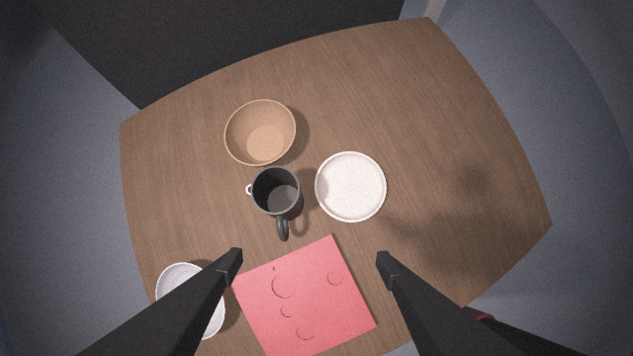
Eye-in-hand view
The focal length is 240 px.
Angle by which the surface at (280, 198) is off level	0 deg
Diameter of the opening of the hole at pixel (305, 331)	3.2cm
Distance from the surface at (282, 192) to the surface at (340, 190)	10.5cm
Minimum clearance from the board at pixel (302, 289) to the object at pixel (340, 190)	2.7cm
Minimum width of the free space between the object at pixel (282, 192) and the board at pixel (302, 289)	3.0cm
